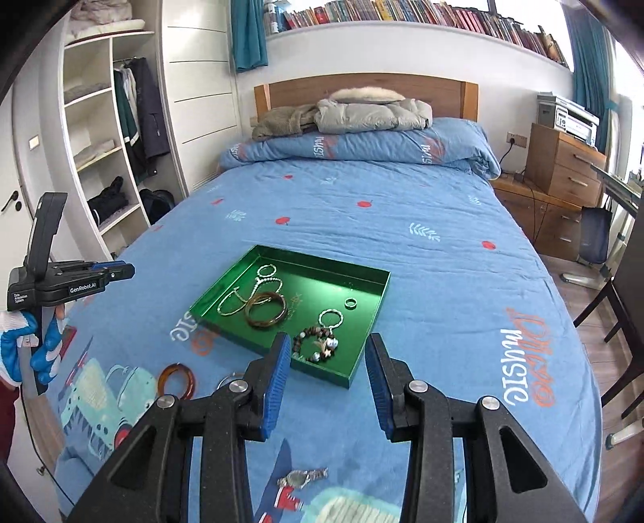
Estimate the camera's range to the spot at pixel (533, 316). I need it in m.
about 0.36 m

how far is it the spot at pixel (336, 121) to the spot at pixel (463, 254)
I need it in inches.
about 37 in

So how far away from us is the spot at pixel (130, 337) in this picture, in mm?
about 387 mm

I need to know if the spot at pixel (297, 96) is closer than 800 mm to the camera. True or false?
false

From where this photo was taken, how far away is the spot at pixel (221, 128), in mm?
about 1519 mm

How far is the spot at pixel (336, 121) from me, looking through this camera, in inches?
about 42 in

